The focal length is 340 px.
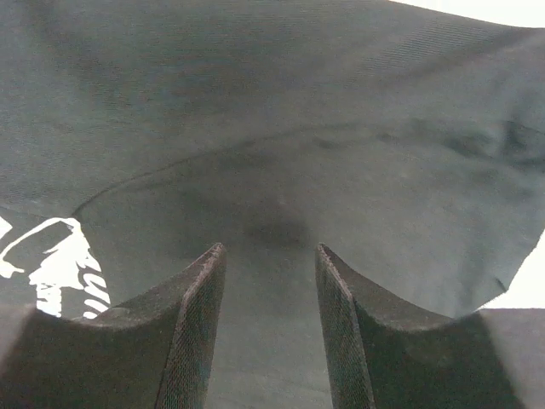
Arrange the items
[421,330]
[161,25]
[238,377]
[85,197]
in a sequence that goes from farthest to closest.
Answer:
[238,377] → [85,197] → [161,25] → [421,330]

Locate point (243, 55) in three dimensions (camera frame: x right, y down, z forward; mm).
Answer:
(-12, -63, 137)

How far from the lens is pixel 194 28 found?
0.132 metres

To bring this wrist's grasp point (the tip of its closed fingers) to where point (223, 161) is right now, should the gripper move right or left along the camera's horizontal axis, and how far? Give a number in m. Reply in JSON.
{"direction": "left", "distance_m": 0.021}

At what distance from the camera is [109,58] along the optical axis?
5.24 inches

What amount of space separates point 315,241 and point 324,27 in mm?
99

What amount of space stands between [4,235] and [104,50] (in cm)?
10.0

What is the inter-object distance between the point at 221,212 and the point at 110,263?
63 millimetres

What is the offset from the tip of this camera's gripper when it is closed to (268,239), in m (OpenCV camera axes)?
(-0.001, -0.003, 0.022)

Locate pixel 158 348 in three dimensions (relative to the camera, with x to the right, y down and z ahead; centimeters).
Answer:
(-2.2, 2.7, 6.4)

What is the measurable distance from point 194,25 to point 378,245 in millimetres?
136

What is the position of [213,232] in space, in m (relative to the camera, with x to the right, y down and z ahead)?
(-0.030, 0.012, 0.167)

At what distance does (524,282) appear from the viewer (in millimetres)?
200

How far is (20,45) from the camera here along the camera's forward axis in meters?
0.128

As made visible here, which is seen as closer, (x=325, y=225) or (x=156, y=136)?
(x=156, y=136)

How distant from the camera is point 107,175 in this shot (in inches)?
5.92

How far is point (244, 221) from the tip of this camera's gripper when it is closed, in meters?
0.025

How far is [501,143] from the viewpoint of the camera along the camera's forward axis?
0.532ft

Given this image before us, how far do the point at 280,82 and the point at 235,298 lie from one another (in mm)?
114

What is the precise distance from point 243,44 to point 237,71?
10mm

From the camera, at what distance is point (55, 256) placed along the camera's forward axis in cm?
16.4

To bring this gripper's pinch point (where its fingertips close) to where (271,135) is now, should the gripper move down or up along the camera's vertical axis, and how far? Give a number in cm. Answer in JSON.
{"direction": "up", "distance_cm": 5.2}

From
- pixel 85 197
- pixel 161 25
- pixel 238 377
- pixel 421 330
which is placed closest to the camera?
pixel 421 330

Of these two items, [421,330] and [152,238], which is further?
[152,238]

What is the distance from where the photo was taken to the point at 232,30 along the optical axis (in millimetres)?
133

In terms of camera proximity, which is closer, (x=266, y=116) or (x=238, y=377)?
(x=266, y=116)

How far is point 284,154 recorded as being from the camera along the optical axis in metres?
0.155
